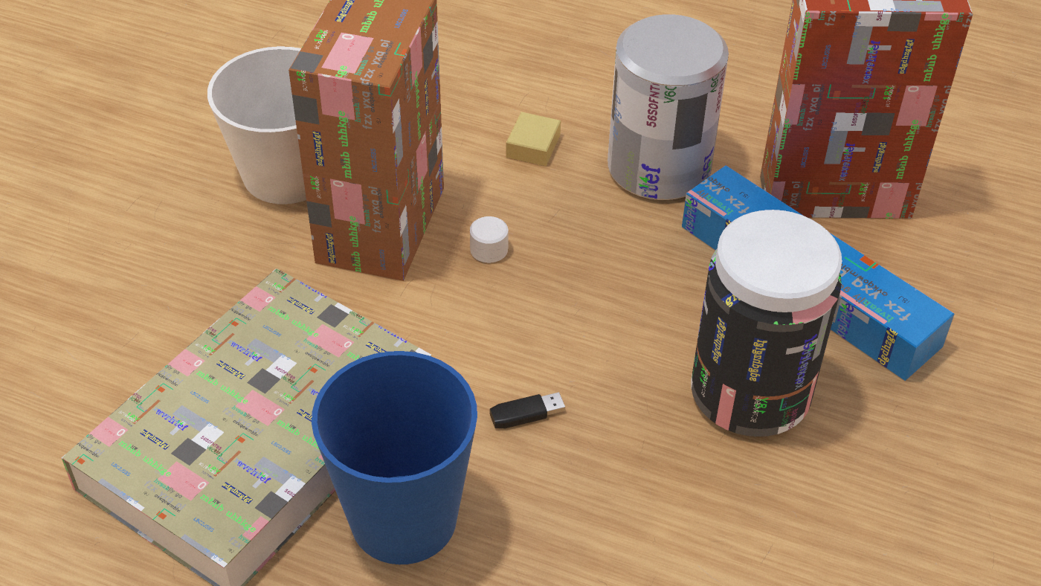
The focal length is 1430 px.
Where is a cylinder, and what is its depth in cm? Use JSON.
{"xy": [488, 239], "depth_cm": 94.0}
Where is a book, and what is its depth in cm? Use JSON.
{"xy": [229, 433], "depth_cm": 81.6}
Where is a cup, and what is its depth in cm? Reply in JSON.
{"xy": [260, 105], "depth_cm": 100.3}
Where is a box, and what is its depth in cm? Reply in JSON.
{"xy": [370, 131], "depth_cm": 85.1}
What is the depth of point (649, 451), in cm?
85.1
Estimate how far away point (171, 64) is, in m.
1.093
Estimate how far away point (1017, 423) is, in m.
0.869
